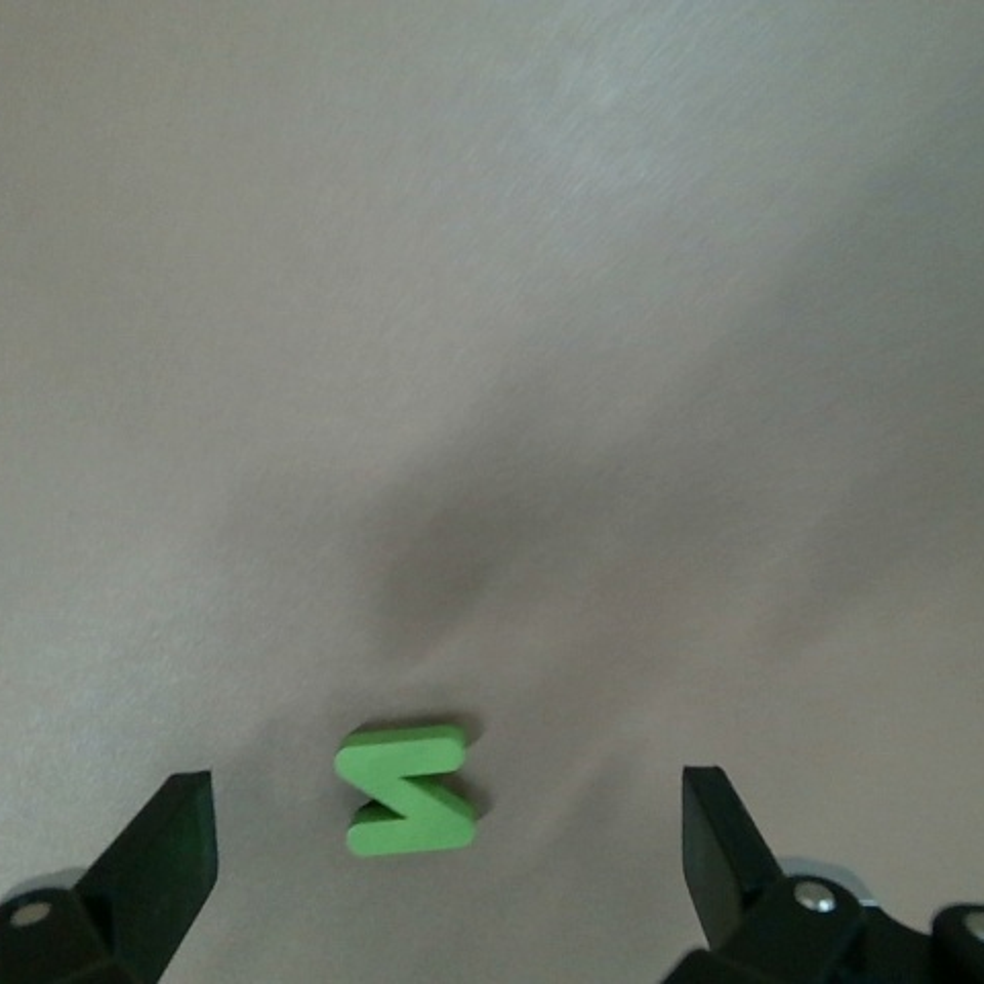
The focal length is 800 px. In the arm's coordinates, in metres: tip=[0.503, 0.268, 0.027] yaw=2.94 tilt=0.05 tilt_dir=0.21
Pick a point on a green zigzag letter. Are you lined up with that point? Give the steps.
Green zigzag letter: pixel (417, 814)
Going straight down, the gripper lands at: (461, 716)
Gap right in the picture ≈ -0.010 m
Gap up in the picture ≈ -0.024 m
Picture right, in the arm's axes = (cos(yaw), sin(yaw)) = (cos(2.94), sin(2.94)) = (-0.980, 0.200)
Picture up, in the arm's axes = (-sin(yaw), cos(yaw)) = (-0.200, -0.980)
Move = gap right × picture right + gap up × picture up = -0.010 × (-0.980, 0.200) + (-0.024) × (-0.200, -0.980) = (0.015, 0.022) m
Goal = tip + move = (0.503, 0.268) + (0.015, 0.022) = (0.518, 0.290) m
Distance to move = √(0.015² + 0.022²) = 0.027 m
Lined up (within 0.02 m)? 0.027 ≥ 0.02, so no
